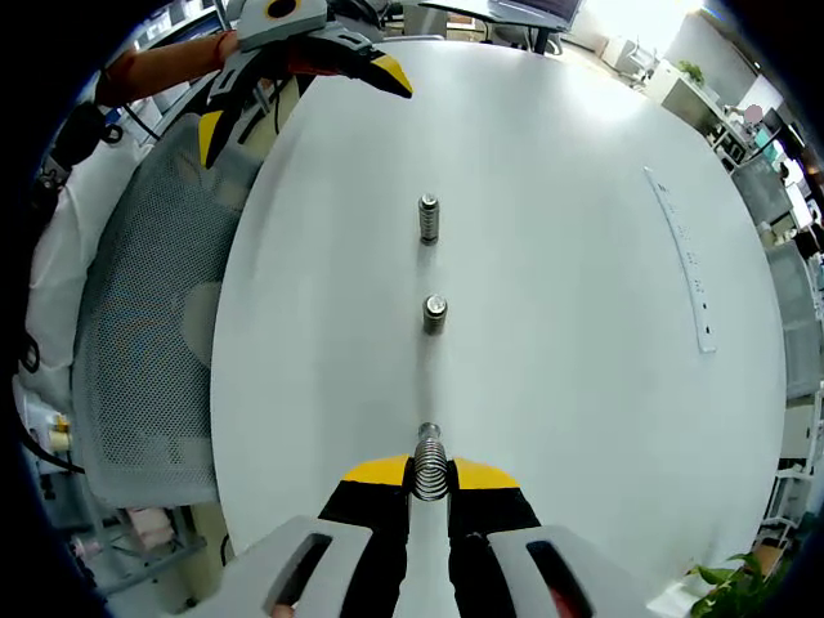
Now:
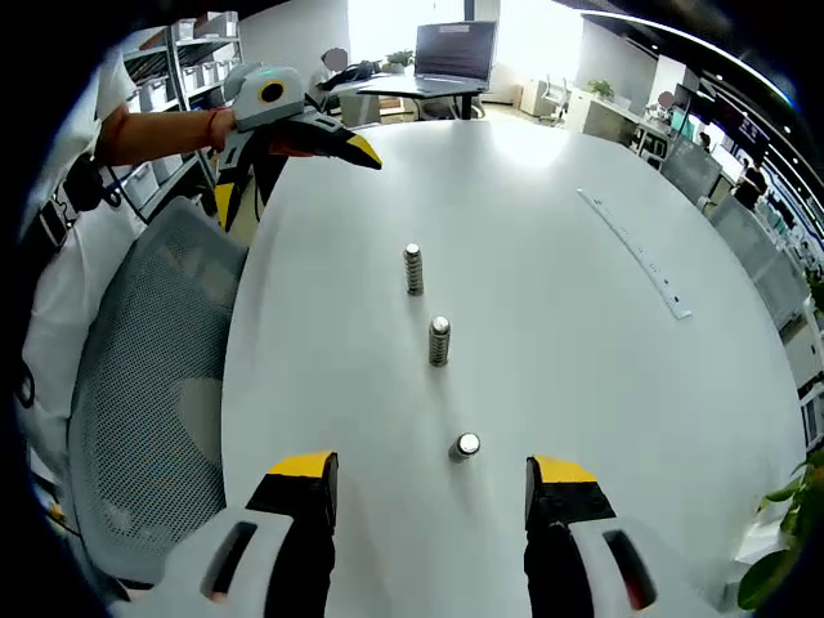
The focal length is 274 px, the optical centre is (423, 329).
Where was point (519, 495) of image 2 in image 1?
hidden
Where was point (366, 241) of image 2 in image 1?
[389, 171]
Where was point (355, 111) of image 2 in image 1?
[419, 20]
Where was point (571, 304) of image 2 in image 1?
[597, 299]
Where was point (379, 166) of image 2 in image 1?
[409, 95]
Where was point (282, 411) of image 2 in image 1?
[271, 349]
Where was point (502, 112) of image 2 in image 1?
[581, 55]
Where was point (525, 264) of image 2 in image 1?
[562, 238]
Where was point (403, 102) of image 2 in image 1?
[474, 20]
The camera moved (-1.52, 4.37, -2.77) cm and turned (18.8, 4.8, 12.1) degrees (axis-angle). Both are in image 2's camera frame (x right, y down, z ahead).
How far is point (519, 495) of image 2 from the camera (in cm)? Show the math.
Match in image 1: hidden, so can't triangulate
Depth by eye ≈ 17.9 cm
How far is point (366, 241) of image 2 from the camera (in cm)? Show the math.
Match in image 1: (389, 171)
Lens distortion: too large to triangulate
Depth by eye ≈ 32.8 cm
